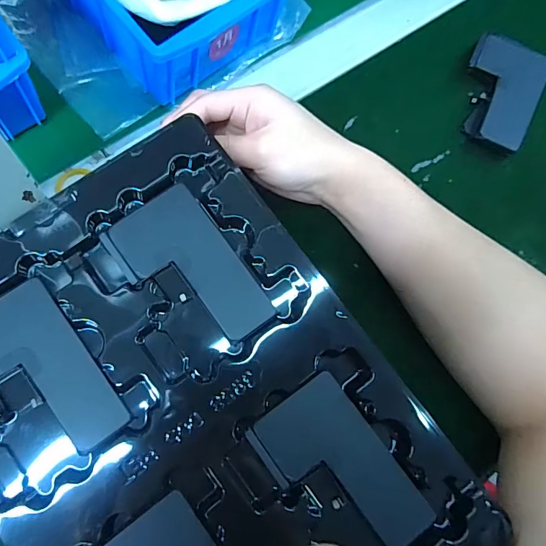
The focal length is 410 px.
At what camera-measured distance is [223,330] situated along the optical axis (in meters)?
0.228

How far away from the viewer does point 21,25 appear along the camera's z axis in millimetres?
308

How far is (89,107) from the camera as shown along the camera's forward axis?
0.314m

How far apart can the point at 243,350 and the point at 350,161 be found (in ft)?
0.452

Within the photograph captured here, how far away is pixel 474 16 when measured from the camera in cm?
40.8

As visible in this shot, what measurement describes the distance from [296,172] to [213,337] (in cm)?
12.0

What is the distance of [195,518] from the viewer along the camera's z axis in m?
0.201

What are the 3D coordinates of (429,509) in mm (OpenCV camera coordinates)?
(80, 127, 228)

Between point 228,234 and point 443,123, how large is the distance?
0.230m

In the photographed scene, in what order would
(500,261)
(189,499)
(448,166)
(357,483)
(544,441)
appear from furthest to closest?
(448,166)
(500,261)
(544,441)
(357,483)
(189,499)

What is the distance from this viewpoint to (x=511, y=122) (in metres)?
0.363

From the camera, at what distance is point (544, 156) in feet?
1.240

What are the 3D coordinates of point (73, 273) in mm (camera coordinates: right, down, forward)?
(-112, 1, 214)

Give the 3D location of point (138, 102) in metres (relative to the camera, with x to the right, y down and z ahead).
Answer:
(-0.110, -0.136, 0.324)

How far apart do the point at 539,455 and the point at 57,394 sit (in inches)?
10.47

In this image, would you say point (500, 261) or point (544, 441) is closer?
point (544, 441)

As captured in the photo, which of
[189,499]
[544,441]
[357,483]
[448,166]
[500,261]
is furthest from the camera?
[448,166]

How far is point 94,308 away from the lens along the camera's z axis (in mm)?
214

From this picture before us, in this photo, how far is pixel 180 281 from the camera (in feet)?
0.755

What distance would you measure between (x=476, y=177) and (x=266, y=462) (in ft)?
0.918

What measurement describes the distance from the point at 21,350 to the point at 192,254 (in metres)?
0.108

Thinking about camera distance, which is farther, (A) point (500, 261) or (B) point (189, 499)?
(A) point (500, 261)

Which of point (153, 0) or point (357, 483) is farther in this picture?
point (153, 0)
